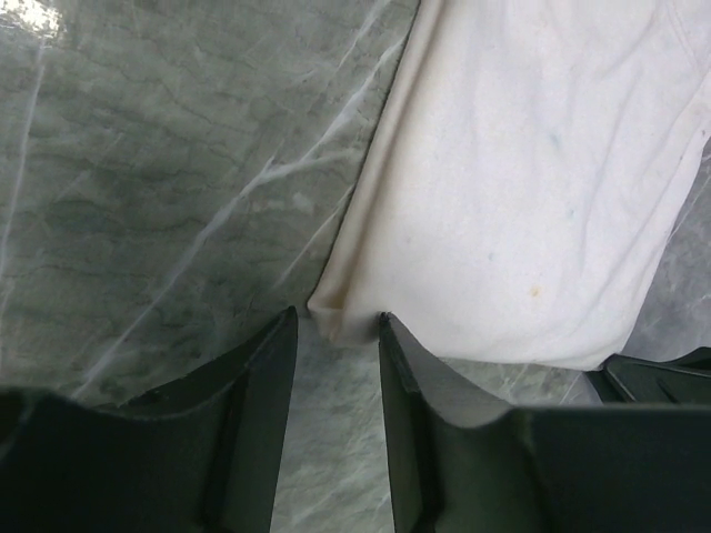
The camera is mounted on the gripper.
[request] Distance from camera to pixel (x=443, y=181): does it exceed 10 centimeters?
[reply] yes
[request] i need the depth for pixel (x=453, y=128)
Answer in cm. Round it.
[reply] 15
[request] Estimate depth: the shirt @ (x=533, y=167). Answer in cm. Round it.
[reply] 18
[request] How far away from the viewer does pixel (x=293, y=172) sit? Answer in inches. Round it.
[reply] 5
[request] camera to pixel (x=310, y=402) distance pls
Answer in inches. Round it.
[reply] 7
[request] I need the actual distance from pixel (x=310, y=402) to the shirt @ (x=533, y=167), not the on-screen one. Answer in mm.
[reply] 135
